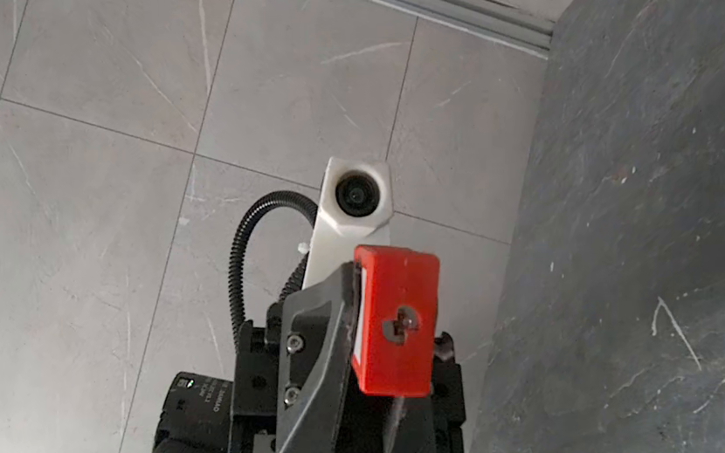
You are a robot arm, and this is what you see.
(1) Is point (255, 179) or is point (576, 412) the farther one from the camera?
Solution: Point (255, 179)
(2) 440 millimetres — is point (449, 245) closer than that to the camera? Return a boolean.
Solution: False
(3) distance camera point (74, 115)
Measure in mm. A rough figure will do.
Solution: 809 millimetres
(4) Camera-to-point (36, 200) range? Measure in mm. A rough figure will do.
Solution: 786 millimetres
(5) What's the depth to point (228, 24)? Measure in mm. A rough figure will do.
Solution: 851 millimetres
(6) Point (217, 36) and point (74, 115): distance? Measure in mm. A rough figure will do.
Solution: 212 millimetres
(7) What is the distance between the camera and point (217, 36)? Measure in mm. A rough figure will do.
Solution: 847 millimetres
